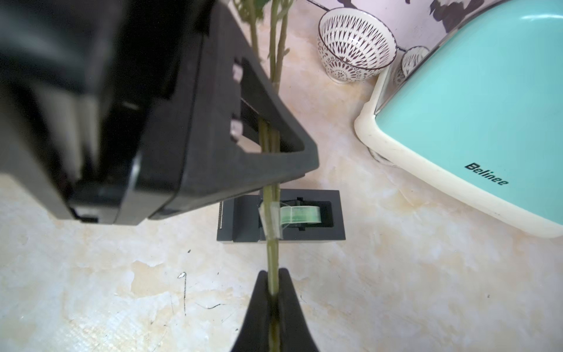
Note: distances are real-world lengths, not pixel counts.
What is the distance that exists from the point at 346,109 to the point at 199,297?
29.5 centimetres

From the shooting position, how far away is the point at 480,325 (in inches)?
8.66

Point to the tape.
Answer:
[300,214]

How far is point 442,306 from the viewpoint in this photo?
22.2 centimetres

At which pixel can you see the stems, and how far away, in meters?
(269, 137), 0.102 meters

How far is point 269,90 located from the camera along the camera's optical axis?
87 mm

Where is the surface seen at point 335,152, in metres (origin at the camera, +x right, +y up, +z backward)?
(0.084, 0.022, -0.273)

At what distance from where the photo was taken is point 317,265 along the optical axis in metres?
0.218

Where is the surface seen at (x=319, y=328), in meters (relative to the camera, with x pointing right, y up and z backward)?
(0.045, -0.148, -0.197)

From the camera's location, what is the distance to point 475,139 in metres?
0.199

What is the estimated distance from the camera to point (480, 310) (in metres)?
0.226

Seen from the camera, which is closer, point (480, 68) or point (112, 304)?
point (480, 68)

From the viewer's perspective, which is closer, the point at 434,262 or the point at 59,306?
the point at 59,306

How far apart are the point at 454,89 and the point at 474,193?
14.2 cm

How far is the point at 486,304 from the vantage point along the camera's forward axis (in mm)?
229

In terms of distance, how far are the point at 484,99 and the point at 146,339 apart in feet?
1.174

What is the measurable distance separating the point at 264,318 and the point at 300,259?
0.162 meters

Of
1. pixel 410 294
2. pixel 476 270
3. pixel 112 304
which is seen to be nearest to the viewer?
pixel 112 304

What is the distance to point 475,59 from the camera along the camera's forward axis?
0.157 m
